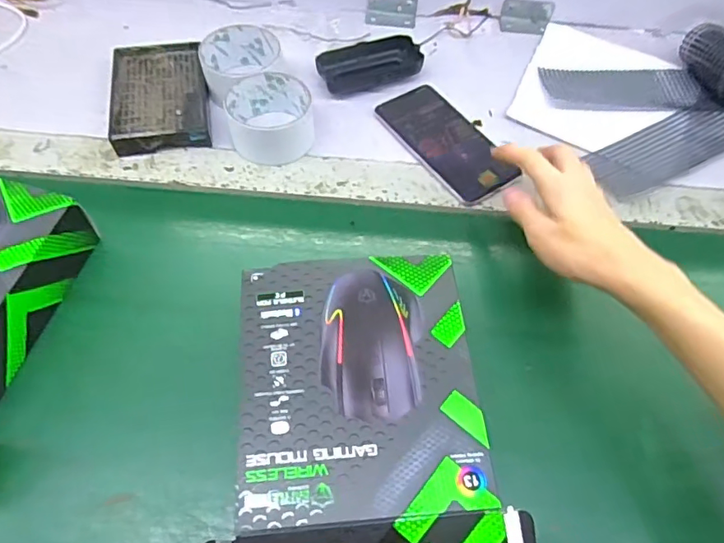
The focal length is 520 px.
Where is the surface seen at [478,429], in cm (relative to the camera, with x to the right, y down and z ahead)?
(7.5, 10.1, 32.4)

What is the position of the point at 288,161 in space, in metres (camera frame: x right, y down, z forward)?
(-0.071, -0.105, 0.513)

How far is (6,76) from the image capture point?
0.569 metres

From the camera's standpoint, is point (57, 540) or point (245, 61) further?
point (245, 61)

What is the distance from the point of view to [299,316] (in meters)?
0.361

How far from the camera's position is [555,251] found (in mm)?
379

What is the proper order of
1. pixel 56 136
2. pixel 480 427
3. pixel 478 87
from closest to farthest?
pixel 480 427, pixel 56 136, pixel 478 87

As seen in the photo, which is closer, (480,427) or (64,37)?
(480,427)

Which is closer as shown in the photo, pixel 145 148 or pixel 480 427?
pixel 480 427

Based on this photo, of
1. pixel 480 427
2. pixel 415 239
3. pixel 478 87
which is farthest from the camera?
pixel 478 87

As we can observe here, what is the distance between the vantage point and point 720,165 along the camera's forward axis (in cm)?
52.2

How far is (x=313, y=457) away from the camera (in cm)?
30.9

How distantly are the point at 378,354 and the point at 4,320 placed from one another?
0.878 ft

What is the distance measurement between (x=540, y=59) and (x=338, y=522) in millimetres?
534

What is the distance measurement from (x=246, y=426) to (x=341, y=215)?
22.8cm

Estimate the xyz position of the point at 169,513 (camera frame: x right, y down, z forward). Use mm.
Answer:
(-132, 166, 344)

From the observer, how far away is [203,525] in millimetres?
339

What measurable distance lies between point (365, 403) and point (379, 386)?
0.59 inches

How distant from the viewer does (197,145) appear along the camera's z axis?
0.522m

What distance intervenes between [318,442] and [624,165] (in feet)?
1.329

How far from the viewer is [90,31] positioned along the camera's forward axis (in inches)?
24.10

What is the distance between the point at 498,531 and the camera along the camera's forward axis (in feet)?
0.980

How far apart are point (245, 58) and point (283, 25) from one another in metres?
0.077
